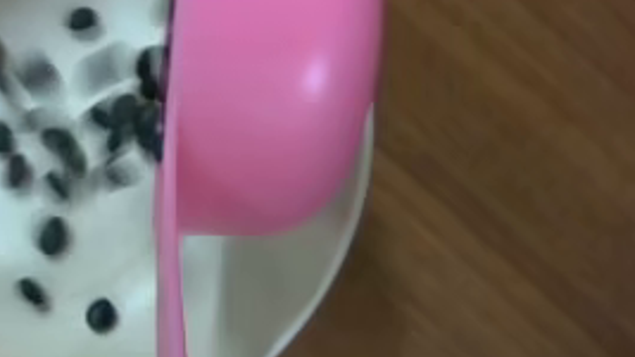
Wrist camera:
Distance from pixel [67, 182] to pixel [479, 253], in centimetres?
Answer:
16.8 cm or so.
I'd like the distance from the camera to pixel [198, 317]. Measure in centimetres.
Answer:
Close to 21.8 cm.
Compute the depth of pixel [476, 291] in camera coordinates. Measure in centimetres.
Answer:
Maybe 31.8 cm.
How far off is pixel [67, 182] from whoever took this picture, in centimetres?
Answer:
The depth is 23.5 cm.
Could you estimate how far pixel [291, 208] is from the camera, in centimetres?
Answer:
Roughly 12.9 cm.
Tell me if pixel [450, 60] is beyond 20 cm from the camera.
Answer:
Yep
